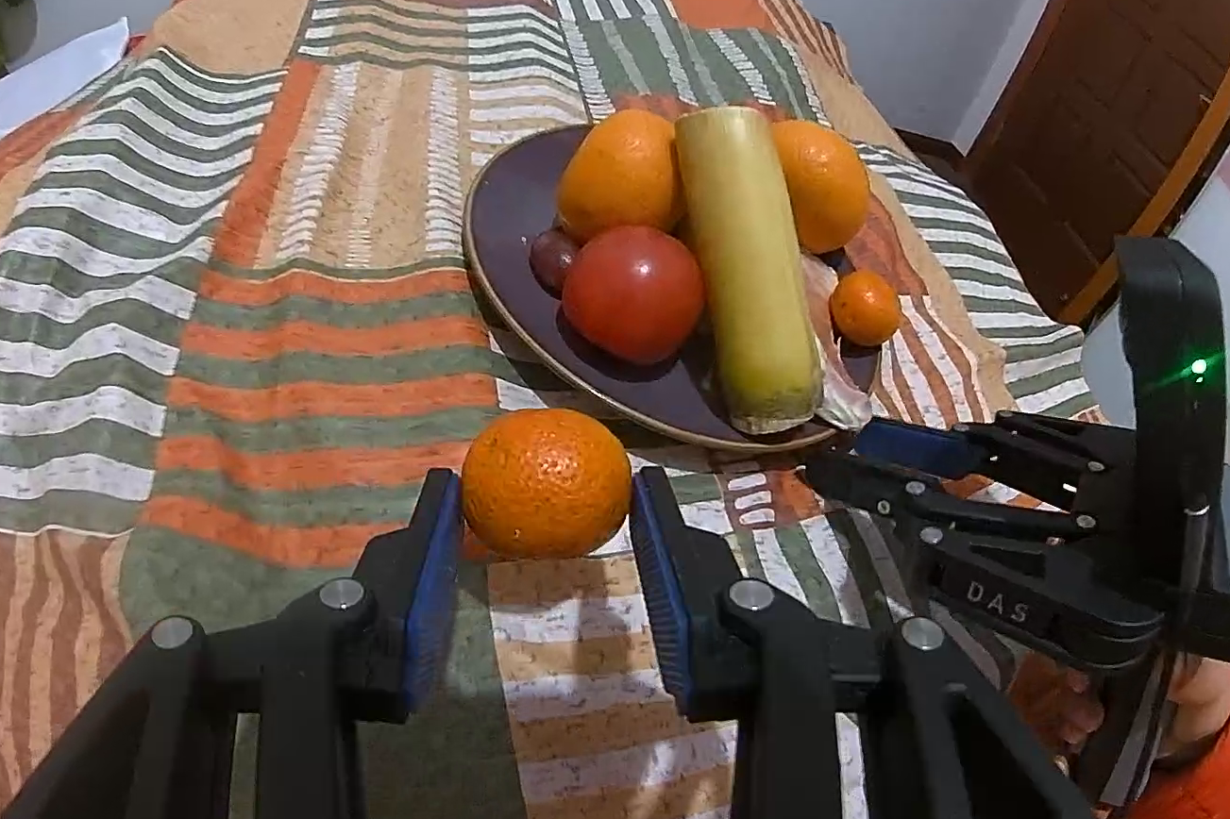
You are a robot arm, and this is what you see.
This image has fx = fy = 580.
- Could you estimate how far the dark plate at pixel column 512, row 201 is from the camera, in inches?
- 9.7 inches
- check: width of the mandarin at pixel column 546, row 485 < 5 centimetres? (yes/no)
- yes
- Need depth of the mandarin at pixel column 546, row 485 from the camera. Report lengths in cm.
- 10.7 centimetres
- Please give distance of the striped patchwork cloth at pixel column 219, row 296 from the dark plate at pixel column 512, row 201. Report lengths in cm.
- 12.9 centimetres
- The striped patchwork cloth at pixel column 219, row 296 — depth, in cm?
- 19.4 centimetres
